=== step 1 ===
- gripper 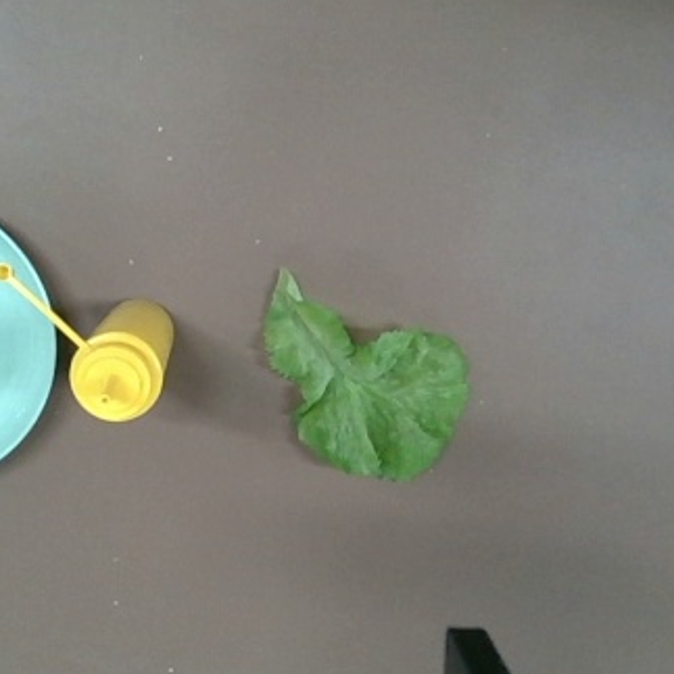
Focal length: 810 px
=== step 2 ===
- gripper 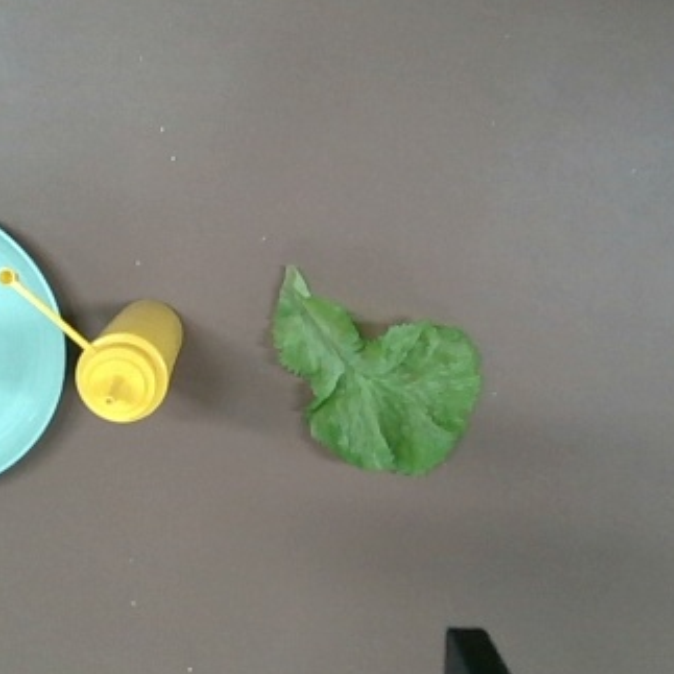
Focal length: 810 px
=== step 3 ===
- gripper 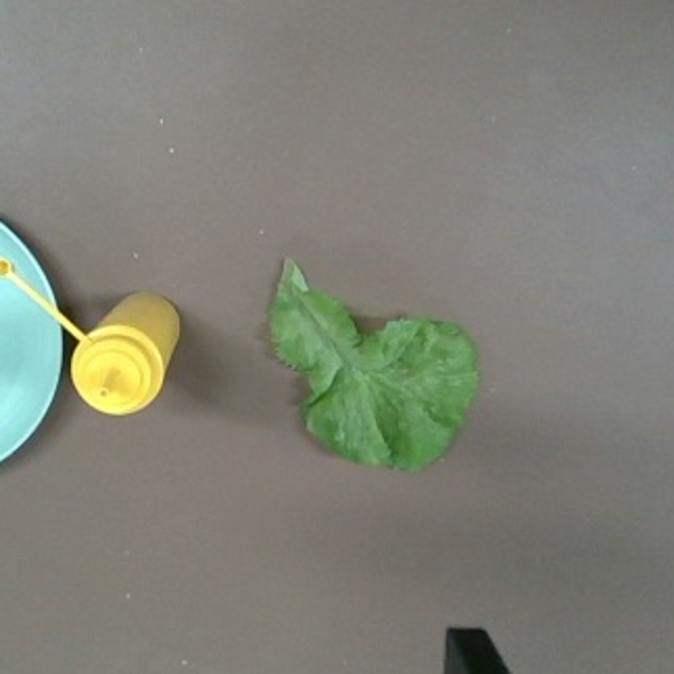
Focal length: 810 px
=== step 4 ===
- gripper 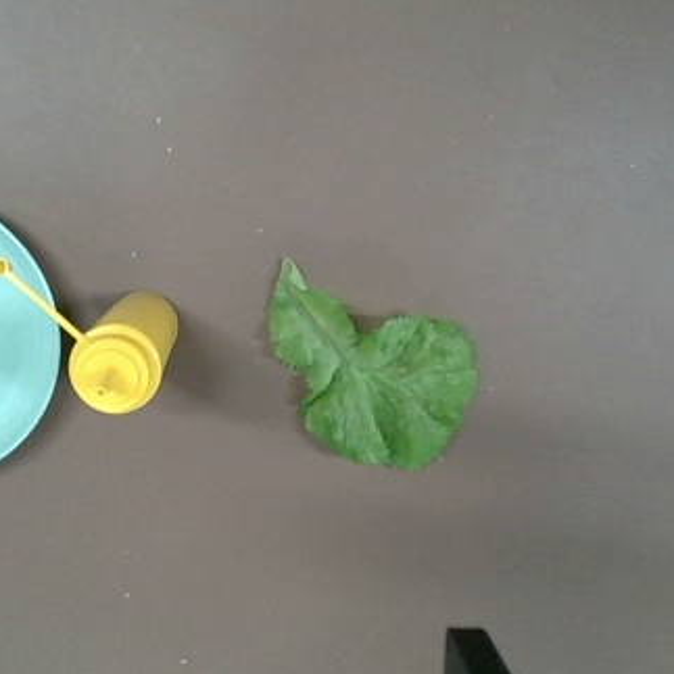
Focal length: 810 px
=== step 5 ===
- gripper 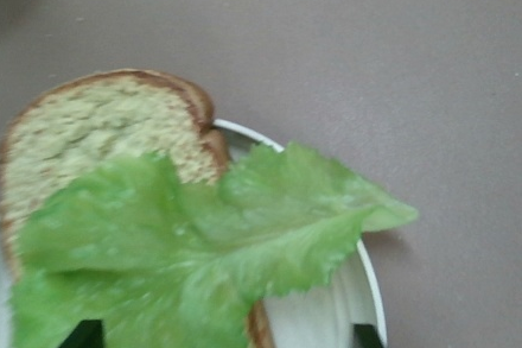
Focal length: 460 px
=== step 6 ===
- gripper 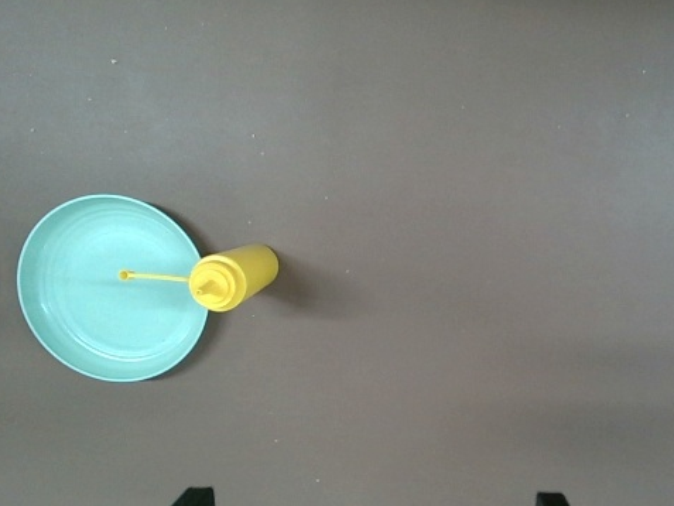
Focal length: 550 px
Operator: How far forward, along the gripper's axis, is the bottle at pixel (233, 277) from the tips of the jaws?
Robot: 11.3 inches
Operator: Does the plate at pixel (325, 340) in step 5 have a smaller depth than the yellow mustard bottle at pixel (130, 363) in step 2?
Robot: yes
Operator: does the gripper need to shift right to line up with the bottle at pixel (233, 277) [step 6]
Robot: no
